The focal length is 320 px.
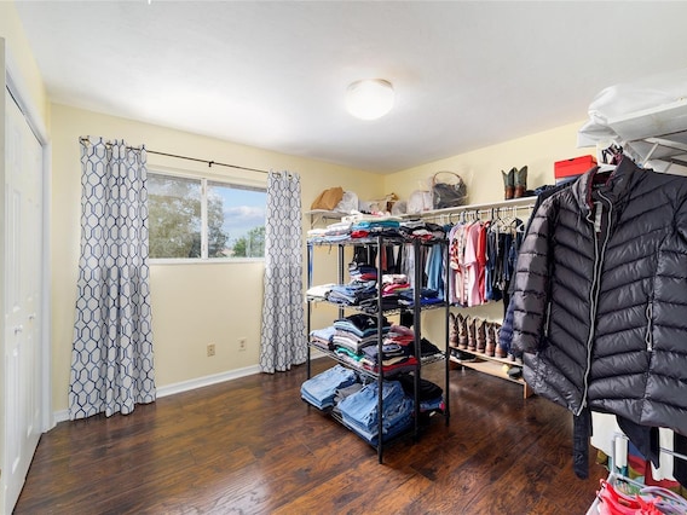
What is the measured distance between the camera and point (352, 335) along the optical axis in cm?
240

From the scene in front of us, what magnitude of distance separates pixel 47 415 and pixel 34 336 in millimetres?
677

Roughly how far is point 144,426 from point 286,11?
289 cm

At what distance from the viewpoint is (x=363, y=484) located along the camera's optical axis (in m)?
1.82

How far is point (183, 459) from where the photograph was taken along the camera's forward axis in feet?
6.68

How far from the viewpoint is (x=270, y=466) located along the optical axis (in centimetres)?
197

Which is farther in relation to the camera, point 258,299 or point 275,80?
point 258,299

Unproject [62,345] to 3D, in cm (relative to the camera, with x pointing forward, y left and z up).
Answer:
(248, 217, -68)

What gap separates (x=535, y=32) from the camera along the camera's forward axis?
1696 mm

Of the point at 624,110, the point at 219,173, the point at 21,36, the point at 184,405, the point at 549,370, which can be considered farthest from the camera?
the point at 219,173

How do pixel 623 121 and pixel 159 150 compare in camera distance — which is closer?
pixel 623 121

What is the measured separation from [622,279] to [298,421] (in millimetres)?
2237

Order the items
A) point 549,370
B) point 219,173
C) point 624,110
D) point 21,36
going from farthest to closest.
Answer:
point 219,173
point 21,36
point 549,370
point 624,110

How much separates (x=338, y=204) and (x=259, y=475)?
276 cm

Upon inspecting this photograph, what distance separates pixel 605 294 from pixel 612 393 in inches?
13.7

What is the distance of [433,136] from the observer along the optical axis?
10.4 feet

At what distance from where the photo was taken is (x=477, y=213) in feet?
11.6

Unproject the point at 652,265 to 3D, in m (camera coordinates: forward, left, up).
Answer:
(1.09, -1.04, -0.03)

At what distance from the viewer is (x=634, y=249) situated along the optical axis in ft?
3.73

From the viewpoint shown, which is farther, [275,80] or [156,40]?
[275,80]

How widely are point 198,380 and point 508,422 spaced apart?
9.04 ft

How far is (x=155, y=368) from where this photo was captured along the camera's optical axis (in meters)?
2.90

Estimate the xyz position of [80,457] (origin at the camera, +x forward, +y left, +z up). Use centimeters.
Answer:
(204, 167, -127)
